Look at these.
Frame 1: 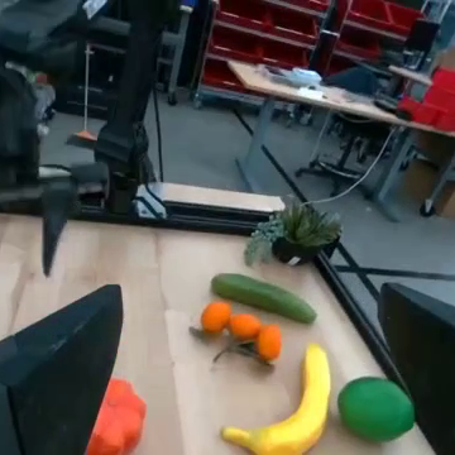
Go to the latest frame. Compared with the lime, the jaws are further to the left in the image.
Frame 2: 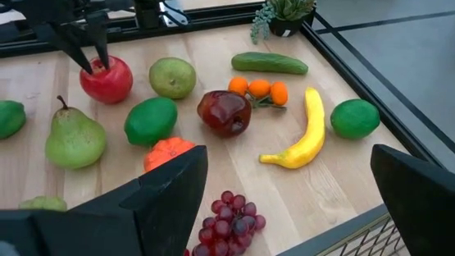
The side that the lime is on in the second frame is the right.
